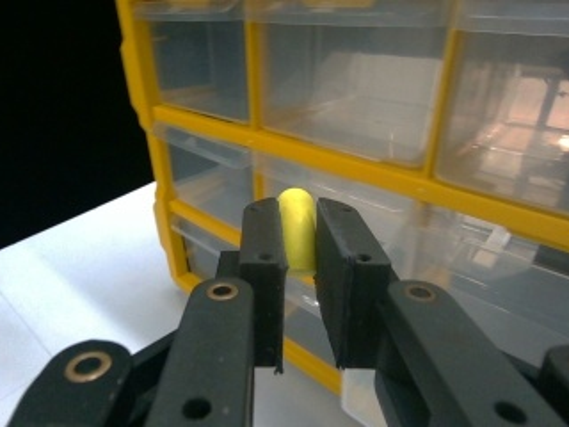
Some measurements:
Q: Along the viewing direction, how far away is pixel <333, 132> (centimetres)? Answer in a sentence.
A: The estimated depth of pixel <333, 132> from the camera is 23.3 centimetres.
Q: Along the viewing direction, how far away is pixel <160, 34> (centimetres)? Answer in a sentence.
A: The estimated depth of pixel <160, 34> from the camera is 30.7 centimetres.
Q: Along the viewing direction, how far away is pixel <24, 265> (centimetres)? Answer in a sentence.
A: The estimated depth of pixel <24, 265> from the camera is 47.5 centimetres.
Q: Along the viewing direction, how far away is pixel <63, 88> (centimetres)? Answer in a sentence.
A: The estimated depth of pixel <63, 88> from the camera is 105.2 centimetres.
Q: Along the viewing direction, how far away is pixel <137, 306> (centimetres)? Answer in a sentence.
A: The estimated depth of pixel <137, 306> from the camera is 41.8 centimetres.
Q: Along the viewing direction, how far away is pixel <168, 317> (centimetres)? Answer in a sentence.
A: The estimated depth of pixel <168, 317> from the camera is 40.5 centimetres.
